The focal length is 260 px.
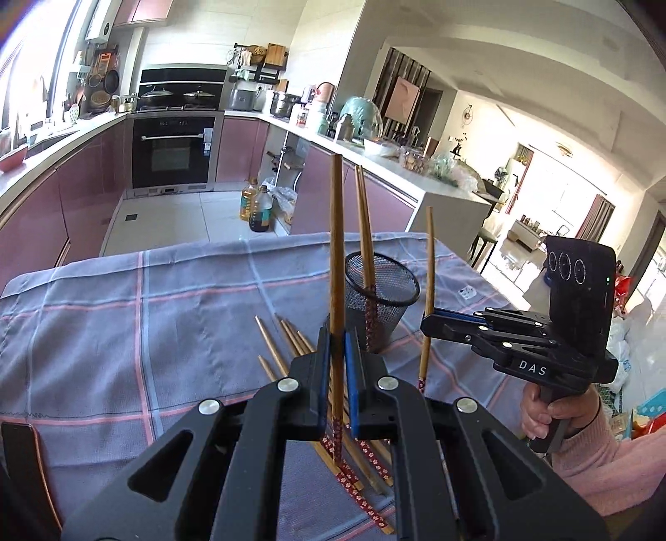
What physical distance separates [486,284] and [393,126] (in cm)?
365.8

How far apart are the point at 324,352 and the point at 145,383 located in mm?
203

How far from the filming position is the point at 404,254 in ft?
1.684

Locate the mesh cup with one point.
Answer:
(383,304)

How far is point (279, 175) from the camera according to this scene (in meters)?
1.733

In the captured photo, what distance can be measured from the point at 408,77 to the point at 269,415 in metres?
4.233

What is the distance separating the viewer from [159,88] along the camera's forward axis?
1439 mm

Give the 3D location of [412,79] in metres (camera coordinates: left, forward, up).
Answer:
(-1.166, 2.988, 2.885)

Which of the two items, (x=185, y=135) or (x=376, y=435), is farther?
(x=185, y=135)

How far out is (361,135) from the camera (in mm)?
1547

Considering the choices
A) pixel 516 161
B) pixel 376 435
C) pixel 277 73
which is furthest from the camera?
pixel 516 161

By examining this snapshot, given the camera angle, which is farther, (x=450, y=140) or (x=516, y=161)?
(x=516, y=161)

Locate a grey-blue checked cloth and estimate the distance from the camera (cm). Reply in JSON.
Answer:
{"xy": [125, 316], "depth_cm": 21.4}

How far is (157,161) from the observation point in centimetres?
165.8

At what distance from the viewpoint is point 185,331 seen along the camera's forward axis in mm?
234

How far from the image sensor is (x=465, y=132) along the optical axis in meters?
3.910

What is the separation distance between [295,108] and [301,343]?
1964 millimetres

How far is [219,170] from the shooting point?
2.059 m

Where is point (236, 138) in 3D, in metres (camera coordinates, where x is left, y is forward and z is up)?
(0.887, 1.951, 1.162)
